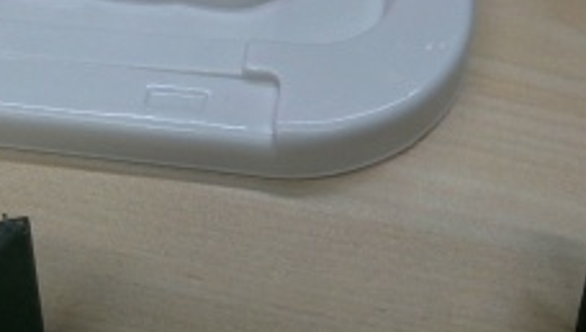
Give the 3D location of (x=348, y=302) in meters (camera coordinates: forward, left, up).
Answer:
(0.099, -0.010, -0.024)

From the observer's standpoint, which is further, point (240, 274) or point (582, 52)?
point (582, 52)

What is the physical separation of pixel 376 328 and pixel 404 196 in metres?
0.027

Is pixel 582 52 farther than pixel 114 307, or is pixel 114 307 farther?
pixel 582 52

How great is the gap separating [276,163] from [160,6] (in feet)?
0.154

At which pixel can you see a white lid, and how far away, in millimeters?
(140,86), 108 millimeters

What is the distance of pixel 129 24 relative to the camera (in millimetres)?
122

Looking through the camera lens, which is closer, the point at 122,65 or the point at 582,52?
the point at 122,65

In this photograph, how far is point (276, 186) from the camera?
0.110m

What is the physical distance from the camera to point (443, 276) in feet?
0.337

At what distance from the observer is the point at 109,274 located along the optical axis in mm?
99

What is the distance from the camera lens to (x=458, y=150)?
0.117m

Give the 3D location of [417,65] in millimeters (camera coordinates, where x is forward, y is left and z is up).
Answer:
(112, -24, 19)

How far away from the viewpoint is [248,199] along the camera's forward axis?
10.9 cm

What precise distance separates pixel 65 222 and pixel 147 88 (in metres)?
0.030

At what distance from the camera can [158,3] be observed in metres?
0.124

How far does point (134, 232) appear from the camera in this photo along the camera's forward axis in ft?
0.340

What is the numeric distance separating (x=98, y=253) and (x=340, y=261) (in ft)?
0.147
